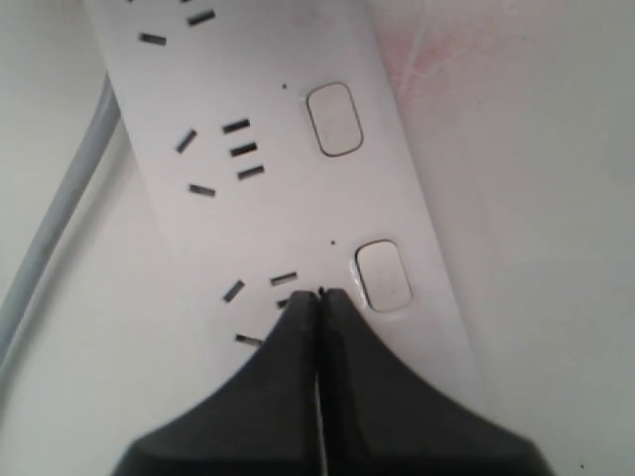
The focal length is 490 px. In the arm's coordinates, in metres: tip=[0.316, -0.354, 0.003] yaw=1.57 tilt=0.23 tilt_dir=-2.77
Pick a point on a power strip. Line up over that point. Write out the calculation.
Power strip: pixel (268, 207)
Spot straight below the gripper: (328, 309)
Gap right in the picture ≈ -0.014 m
Gap up in the picture ≈ 0.034 m
Picture right, in the arm's axes = (cos(yaw), sin(yaw)) = (cos(1.57), sin(1.57)) = (0.001, 1.000)
Picture up, in the arm's axes = (-sin(yaw), cos(yaw)) = (-1.000, 0.001)
Move = gap right × picture right + gap up × picture up = -0.014 × (0.001, 1.000) + 0.034 × (-1.000, 0.001) = (-0.034, -0.014) m
Goal = tip + move = (0.316, -0.354) + (-0.034, -0.014) = (0.282, -0.368) m
Distance to move = √((-0.034)² + (-0.014)²) = 0.037 m
Lined up before the move (within 0.02 m)? 0.037 ≥ 0.02, so no
